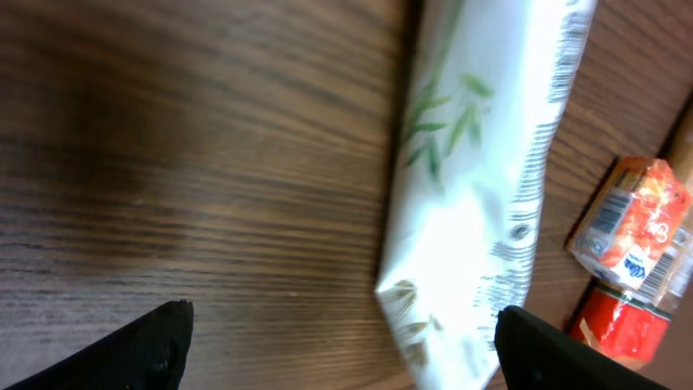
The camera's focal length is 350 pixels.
Q1. Compute the position of the orange packet relative to the camera in centimeters. Axis convention: x forward, y right, z down.
A1. (21.5, 18.3, 1.7)

Q2. Give the vector from the gripper fingertips to the white tube in centimeters, in the camera frame with x forward, y right, z down.
A2. (2.9, 4.7, -3.8)

